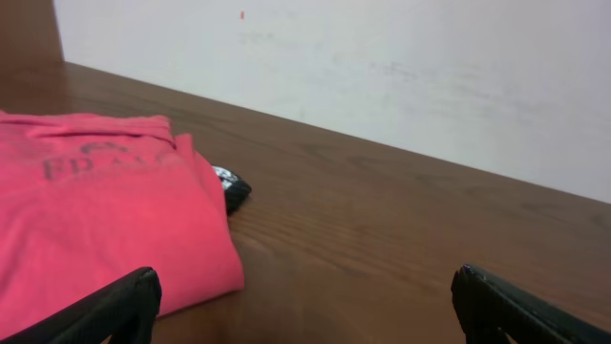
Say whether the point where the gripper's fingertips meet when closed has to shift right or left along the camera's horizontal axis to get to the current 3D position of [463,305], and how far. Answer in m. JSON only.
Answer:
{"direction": "right", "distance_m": 0.047}

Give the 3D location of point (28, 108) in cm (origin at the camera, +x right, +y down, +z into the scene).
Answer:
(-40.2, -9.2, 44.1)

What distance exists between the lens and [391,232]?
39.5 cm

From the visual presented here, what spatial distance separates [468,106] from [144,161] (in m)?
0.54

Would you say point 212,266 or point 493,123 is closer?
point 212,266

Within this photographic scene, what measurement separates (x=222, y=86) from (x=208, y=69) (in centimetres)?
4.0

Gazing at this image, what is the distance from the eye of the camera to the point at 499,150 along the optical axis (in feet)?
1.96

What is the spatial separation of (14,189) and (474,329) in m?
0.29

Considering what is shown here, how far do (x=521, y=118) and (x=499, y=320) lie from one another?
615 millimetres

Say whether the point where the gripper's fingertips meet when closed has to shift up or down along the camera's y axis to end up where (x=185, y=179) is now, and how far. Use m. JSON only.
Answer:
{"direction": "up", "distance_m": 0.028}

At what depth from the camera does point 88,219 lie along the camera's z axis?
232 millimetres

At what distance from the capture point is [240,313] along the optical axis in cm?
25.8

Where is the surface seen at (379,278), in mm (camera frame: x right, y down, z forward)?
(76, 112, 327)

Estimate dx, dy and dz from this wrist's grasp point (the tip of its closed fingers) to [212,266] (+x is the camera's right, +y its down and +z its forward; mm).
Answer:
(-76, 42, 155)

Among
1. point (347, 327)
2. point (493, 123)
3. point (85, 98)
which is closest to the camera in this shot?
point (347, 327)

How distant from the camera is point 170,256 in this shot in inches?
9.47

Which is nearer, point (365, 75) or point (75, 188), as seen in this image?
point (75, 188)

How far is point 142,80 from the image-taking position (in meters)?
0.62

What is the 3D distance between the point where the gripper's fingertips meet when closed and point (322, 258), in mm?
244

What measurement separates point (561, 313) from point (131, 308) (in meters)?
0.10

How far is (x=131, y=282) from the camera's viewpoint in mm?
81

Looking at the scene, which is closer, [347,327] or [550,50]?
[347,327]

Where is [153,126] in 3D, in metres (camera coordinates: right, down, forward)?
(-0.175, -0.052, 0.348)

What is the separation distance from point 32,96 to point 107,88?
0.11m

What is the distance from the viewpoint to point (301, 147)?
53.5cm

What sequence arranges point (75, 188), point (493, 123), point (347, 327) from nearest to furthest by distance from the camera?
point (75, 188), point (347, 327), point (493, 123)

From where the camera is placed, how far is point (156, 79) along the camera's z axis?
2.008ft
